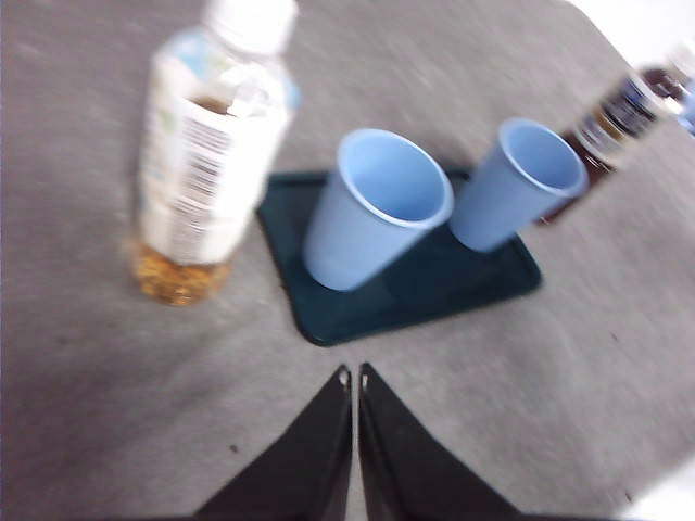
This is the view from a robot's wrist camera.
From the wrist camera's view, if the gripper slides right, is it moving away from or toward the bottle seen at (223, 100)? away from
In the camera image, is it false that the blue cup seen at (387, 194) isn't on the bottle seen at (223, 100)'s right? yes
